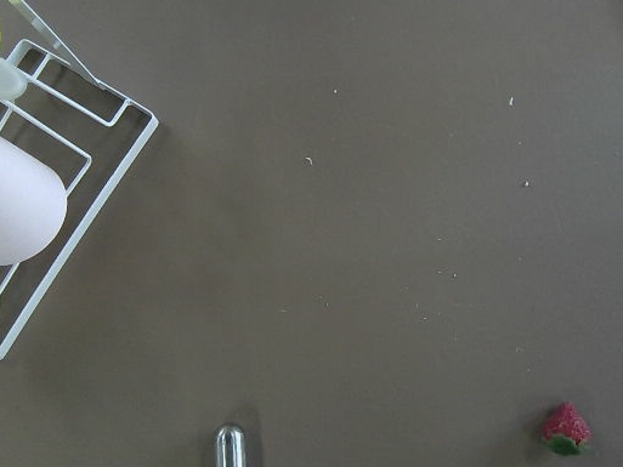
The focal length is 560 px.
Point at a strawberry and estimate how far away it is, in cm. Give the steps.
Position in the image: (567, 432)
Edges: (549, 444), (583, 419)
Size in the image = √((583 − 549)² + (444 − 419)²) = 42 px
Physical size ≈ 3.2 cm
Depth = focal length × physical size ÷ size in the image = 560 × 3.2 ÷ 42 = 42.7 cm
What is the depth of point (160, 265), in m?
0.446
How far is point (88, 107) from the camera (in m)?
0.464
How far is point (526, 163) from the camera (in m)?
0.462
